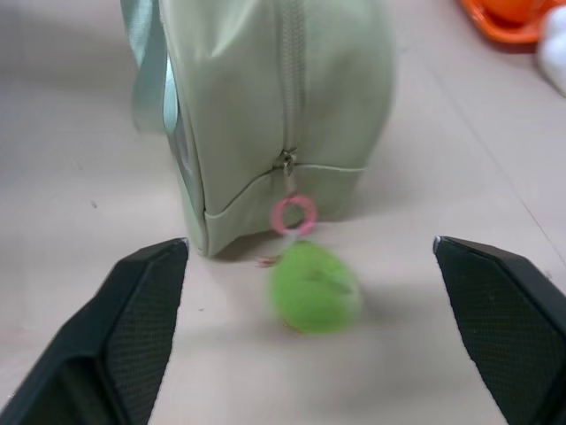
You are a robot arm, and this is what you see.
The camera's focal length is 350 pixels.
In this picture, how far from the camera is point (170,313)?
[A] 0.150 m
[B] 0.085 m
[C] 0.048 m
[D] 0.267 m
[B]
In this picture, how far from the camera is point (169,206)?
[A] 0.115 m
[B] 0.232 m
[B]
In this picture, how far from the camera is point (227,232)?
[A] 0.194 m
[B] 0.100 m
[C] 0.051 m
[A]
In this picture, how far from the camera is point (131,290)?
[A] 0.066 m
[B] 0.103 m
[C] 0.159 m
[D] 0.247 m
[A]
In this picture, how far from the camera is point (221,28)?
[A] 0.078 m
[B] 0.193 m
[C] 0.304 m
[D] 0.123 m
[D]
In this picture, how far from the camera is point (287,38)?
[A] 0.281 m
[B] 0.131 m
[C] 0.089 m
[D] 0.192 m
[B]
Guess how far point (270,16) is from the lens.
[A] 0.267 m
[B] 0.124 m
[B]
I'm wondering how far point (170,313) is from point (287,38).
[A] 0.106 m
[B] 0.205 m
[A]
